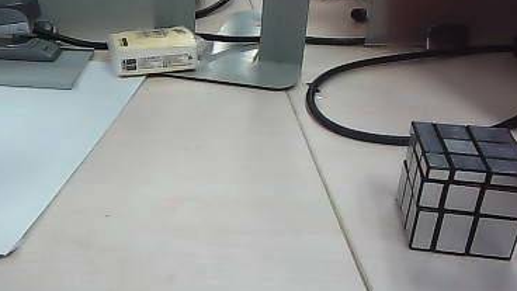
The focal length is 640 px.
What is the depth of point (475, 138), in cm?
38.0
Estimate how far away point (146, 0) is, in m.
0.64
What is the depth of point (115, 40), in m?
0.60
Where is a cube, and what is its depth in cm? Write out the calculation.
Pixel: (468, 175)
Opposite edges: (459, 253), (473, 127)
Size in the image = sqrt((473 - 459)**2 + (253 - 127)**2) = 127 px
Actual size ~ 7.6 cm
Distance from the camera = focal length * actual size / size in the image = 640 * 7.6 / 127 = 38.3 cm
